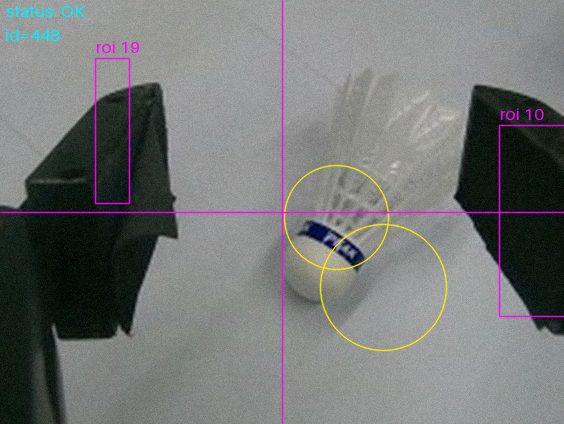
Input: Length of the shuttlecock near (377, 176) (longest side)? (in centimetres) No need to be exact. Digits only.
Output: 7
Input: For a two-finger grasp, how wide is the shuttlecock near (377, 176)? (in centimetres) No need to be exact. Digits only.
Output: 4
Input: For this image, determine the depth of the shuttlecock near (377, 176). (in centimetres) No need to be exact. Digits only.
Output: 19
